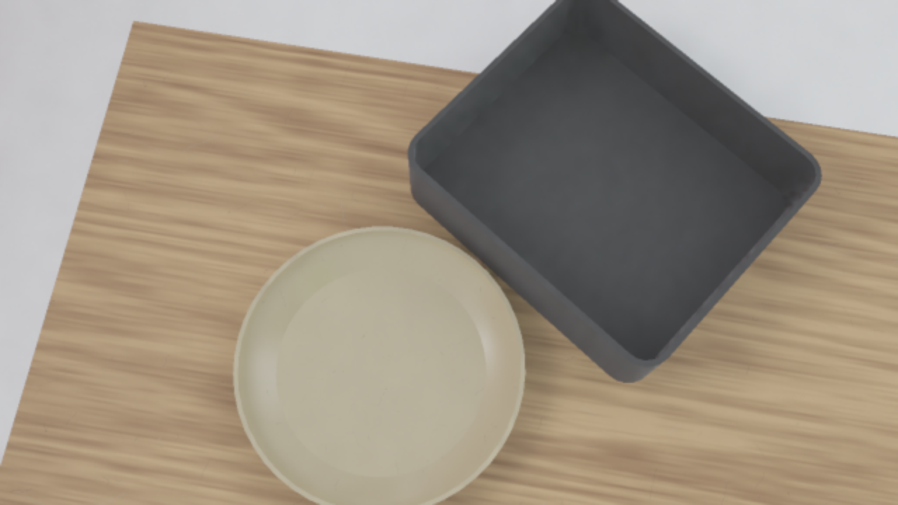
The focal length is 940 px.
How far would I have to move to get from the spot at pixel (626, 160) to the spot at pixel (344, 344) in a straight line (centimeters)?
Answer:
18.5
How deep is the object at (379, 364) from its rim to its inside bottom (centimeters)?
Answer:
1.4
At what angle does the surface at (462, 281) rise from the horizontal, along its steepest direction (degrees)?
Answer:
34
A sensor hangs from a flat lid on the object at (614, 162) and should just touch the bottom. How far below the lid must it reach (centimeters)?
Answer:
4.4
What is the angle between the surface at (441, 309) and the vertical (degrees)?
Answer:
90
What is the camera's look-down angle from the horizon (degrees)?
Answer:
73
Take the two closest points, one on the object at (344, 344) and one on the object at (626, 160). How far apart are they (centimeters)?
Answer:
0.6
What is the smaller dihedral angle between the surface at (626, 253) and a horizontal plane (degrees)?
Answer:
0
